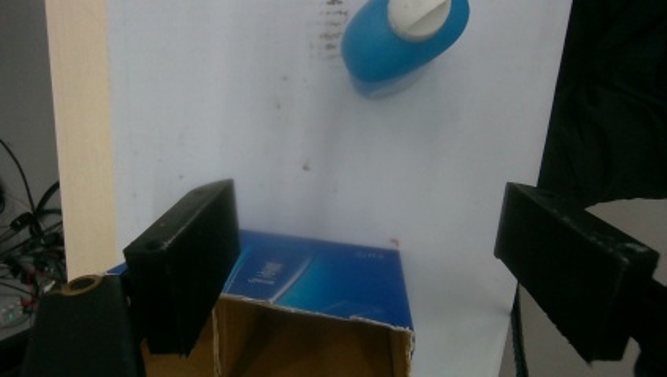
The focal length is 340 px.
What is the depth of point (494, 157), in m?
0.373
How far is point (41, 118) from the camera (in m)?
1.131
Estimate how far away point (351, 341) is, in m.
0.386
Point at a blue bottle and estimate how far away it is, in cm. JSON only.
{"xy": [401, 32], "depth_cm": 19.0}
